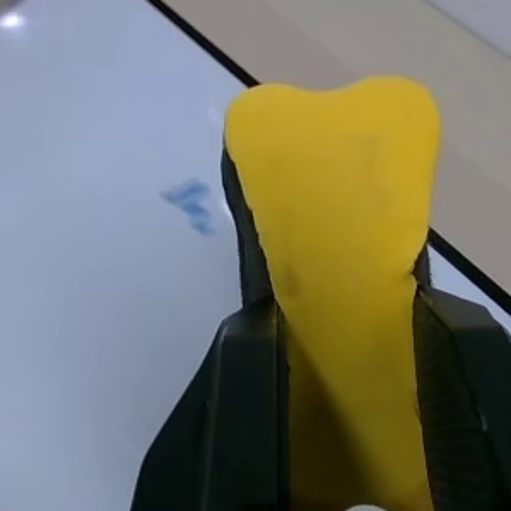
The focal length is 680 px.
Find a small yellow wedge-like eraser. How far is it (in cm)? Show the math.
Location: (334, 164)
Edge pixels: (330, 92), (354, 504)
Apparent size = sqrt((354 - 330)**2 + (504 - 92)**2) = 413 px
Real size ~ 6.4 cm
Distance = focal length * real size / apparent size = 680 * 6.4 / 413 = 10.5 cm
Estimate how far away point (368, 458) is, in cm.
9.4
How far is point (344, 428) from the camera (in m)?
0.095
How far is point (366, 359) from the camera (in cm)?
9.6
